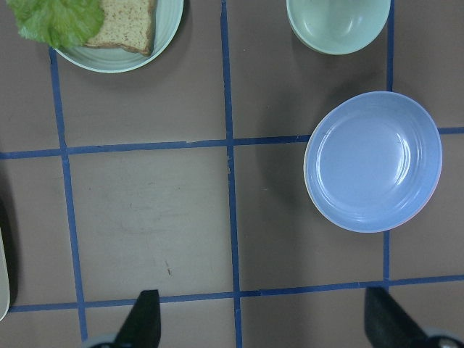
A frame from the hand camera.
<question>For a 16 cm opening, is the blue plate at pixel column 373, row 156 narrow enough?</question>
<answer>no</answer>
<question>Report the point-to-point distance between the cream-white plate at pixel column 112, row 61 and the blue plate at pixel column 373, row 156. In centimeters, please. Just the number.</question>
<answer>40.6</answer>
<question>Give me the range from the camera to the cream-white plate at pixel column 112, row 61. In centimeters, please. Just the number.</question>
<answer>47.1</answer>
